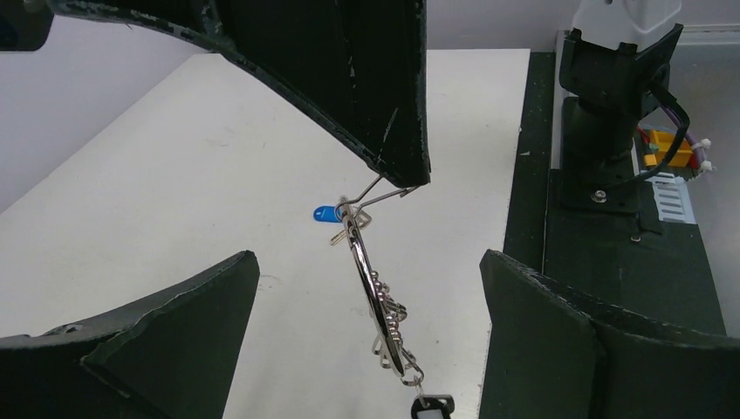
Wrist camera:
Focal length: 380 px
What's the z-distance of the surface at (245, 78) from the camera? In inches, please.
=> Its depth is about 27.7 in.
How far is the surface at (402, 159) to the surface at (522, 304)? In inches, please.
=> ~2.4 in
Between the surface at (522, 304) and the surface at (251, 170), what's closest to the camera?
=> The surface at (522, 304) is closer.
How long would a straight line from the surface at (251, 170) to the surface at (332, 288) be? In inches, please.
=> I'd say 9.2 in.
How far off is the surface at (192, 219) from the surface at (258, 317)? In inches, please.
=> About 7.2 in, straight-line.
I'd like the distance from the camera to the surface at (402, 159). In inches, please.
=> I'd say 5.2 in.
